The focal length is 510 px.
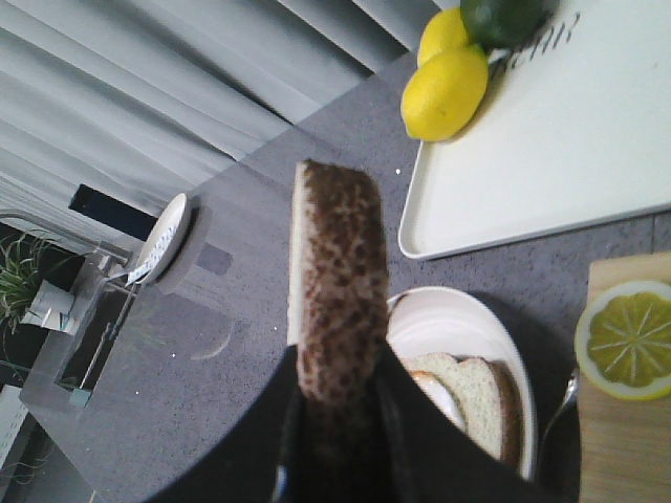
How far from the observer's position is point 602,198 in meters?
0.314

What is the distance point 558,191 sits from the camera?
343 millimetres

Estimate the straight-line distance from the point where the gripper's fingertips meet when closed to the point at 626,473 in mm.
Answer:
173

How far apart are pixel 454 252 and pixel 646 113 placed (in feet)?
0.484

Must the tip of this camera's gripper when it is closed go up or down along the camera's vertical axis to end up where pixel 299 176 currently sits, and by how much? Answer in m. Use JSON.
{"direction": "up", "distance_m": 0.046}

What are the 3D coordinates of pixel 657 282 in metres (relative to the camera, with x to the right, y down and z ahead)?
(0.154, 0.020, 0.247)

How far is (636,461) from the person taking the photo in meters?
0.219

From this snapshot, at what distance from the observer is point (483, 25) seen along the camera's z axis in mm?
424

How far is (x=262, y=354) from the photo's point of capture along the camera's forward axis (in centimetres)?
55.8

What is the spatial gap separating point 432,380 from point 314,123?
525 mm

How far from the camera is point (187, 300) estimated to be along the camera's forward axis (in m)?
0.852

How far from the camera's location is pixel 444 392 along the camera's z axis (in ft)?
0.998

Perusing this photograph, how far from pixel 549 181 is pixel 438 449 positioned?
319 mm

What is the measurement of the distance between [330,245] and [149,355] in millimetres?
857

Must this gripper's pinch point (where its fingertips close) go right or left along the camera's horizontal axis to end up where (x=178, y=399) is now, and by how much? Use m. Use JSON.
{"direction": "left", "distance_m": 0.205}

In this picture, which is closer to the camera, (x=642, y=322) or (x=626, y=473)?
(x=626, y=473)

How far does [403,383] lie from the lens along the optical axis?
0.091 metres

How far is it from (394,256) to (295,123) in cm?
46.5

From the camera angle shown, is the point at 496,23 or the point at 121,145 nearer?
the point at 496,23

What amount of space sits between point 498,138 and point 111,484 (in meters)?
0.698

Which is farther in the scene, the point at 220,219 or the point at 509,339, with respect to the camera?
the point at 220,219

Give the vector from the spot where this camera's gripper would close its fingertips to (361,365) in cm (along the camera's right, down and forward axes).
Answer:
(0.2, -0.9, -2.1)

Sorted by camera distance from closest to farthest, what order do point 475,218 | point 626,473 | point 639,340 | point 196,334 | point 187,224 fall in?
point 626,473
point 639,340
point 475,218
point 196,334
point 187,224

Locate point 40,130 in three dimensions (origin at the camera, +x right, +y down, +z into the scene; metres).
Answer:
(-0.639, -0.239, 1.142)

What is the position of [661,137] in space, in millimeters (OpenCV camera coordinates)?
(192, -59, 304)

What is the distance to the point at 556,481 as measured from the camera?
257 millimetres

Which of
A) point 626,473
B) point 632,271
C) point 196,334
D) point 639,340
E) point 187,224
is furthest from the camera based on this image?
point 187,224
